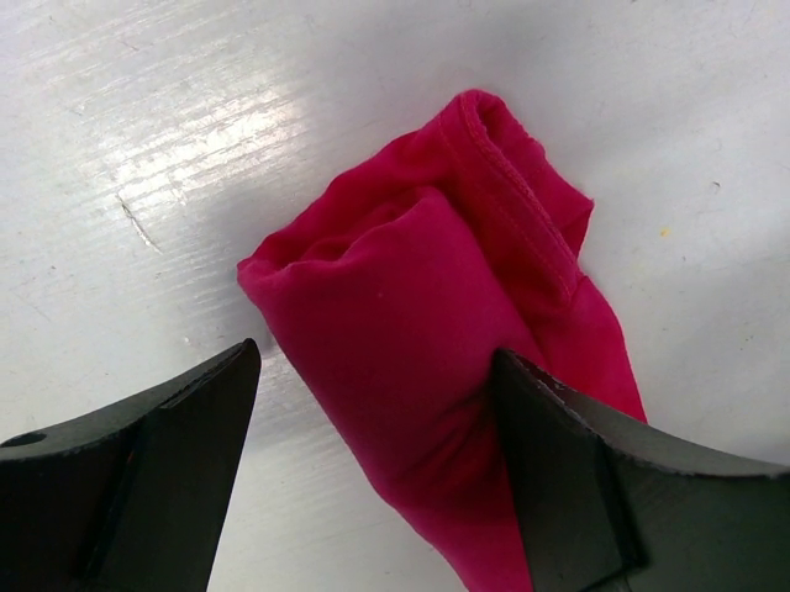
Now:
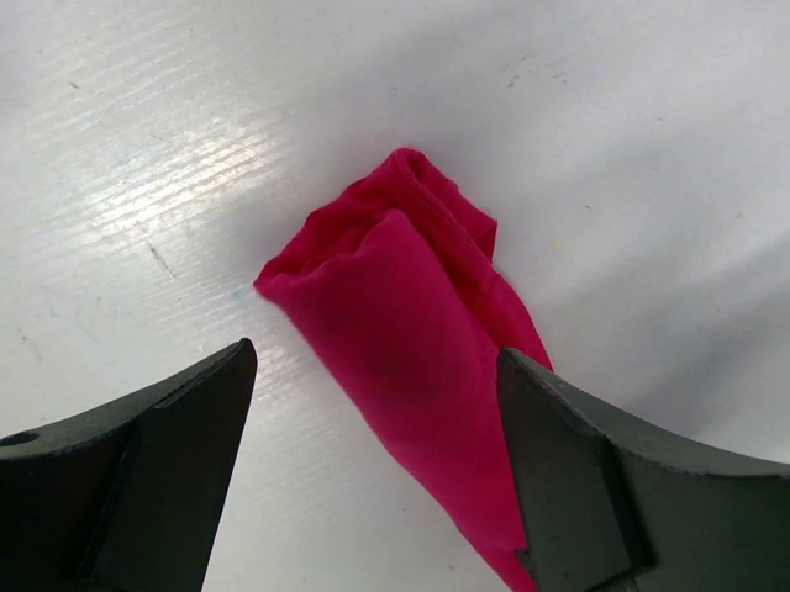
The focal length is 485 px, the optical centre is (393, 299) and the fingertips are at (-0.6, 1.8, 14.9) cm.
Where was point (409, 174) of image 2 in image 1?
[478, 128]
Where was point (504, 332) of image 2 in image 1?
[581, 354]
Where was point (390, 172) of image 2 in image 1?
[452, 124]
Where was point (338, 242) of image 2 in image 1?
[363, 222]
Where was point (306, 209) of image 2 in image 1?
[333, 168]
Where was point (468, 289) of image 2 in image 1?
[538, 297]
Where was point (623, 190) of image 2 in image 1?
[771, 162]
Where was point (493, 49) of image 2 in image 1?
out of view
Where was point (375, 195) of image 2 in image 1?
[427, 157]
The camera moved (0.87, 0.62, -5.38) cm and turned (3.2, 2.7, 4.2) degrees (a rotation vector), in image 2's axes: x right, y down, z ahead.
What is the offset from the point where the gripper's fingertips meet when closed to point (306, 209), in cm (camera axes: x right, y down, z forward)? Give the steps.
In image 1: (333, 168)
Lens distortion: small
Corrected for the turn = (333, 168) rotated by (-3.2, -2.7, -4.2) degrees = (302, 201)
Parallax in y = 201 - 209 = -8 px, too small to triangulate
Estimated depth ≈ 20.0 cm
Right of the camera = (x - centre x) · depth / focal length = (306 - 393) · 20.0 / 485 = -3.6 cm
Down from the camera = (y - centre y) · depth / focal length = (209 - 299) · 20.0 / 485 = -3.7 cm
From the fingertips = (right, down, depth) - fingertips = (-3.6, -3.7, 20.0) - (-0.6, 1.8, 14.9) = (-3.0, -5.5, 5.1) cm
Would the fingertips close on that exact spot? no
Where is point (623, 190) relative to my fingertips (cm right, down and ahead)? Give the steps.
In image 1: (771, 162)
Lens distortion: small
Corrected for the turn = (771, 162) rotated by (-3.2, -2.7, -4.2) degrees = (721, 170)
Parallax in x = 721 - 623 = 98 px
Pixels from centre = 721 - 393 = 328 px
Depth = (focal length · move right - pixels from centre · move ahead) / parallax = (485 · 0.87 - 328 · (-5.38)) / 98 = (421.95 - (-1764.64)) / 98 = 2186.59 / 98 = 22.3 cm
Right of the camera ≈ 10.7 cm
Down from the camera ≈ -5.0 cm
From the fingertips = (right, down, depth) - fingertips = (10.7, -5.0, 22.3) - (-0.6, 1.8, 14.9) = (11.3, -6.8, 7.4) cm
Would the fingertips close on that exact spot? no
